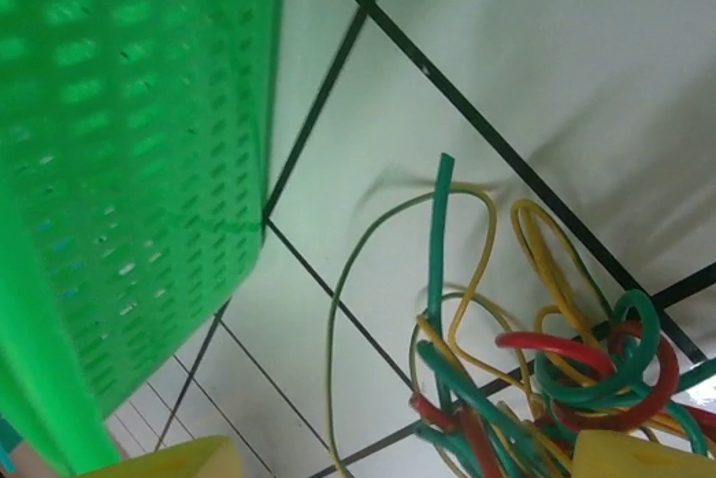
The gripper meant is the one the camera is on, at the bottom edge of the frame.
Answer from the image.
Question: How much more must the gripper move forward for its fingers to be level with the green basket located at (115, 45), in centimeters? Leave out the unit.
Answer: 4.1

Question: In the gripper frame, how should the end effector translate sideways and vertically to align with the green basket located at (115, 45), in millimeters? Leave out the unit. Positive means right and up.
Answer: (-55, 63)

